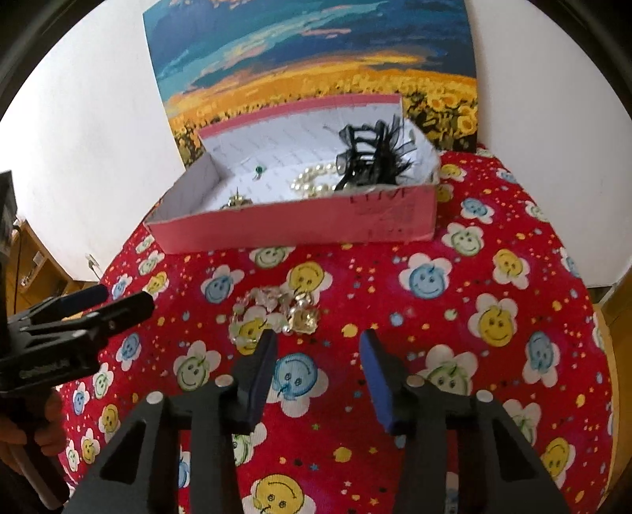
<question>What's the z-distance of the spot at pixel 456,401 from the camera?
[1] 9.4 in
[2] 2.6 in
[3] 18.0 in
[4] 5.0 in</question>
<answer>[2] 2.6 in</answer>
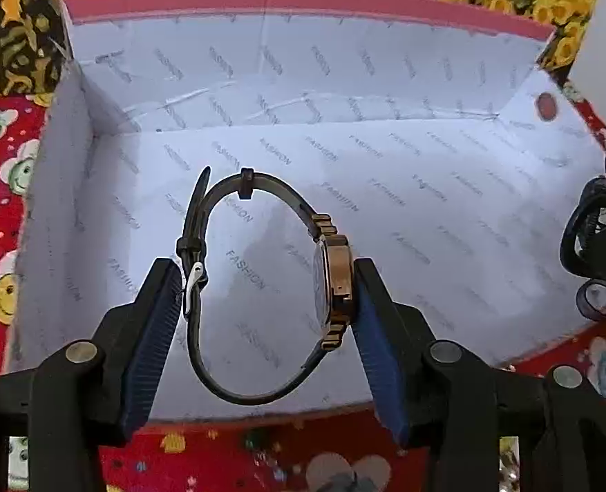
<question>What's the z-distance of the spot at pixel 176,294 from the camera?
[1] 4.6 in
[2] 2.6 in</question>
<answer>[1] 4.6 in</answer>
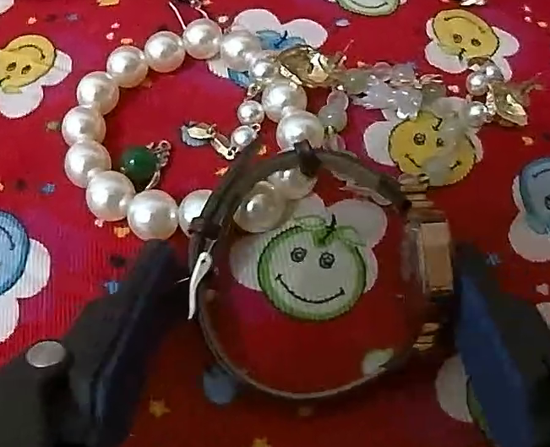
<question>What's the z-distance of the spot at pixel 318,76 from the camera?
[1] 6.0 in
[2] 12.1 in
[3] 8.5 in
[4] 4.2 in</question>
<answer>[1] 6.0 in</answer>
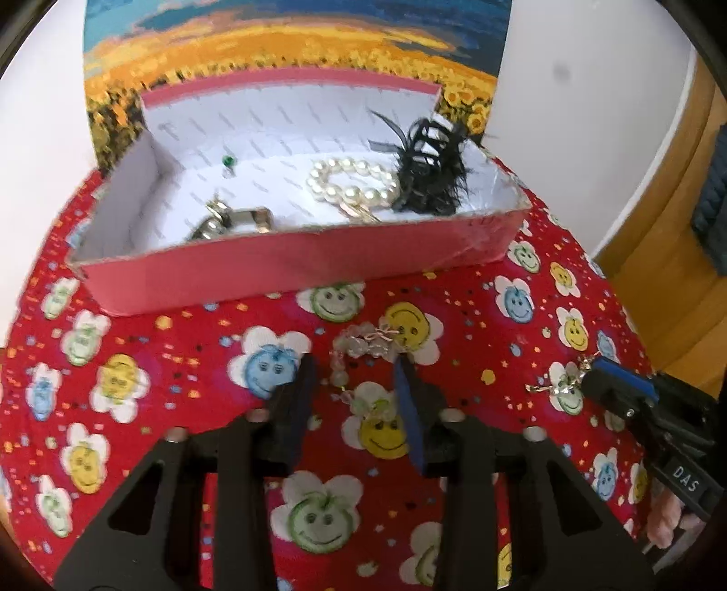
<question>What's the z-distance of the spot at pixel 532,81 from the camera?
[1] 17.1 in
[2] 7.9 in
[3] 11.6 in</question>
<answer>[3] 11.6 in</answer>
